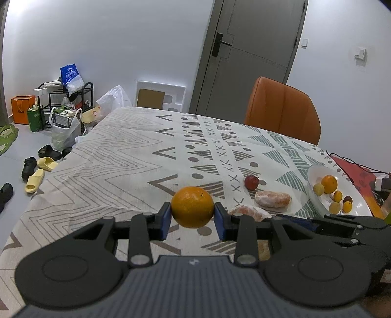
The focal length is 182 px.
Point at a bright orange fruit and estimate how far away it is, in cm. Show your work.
Location: (192, 206)
Endpoints: (192, 186), (192, 228)
Apparent size = 228 - 186 = 42 px
Actual size ≈ 3.3 cm
Depth = focal length · actual size / apparent size = 182 · 3.3 / 42 = 14.3 cm
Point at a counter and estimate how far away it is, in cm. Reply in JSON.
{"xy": [127, 151], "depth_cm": 30.7}
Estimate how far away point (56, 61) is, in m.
1.243
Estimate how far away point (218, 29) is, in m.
1.260
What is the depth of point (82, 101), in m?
1.364
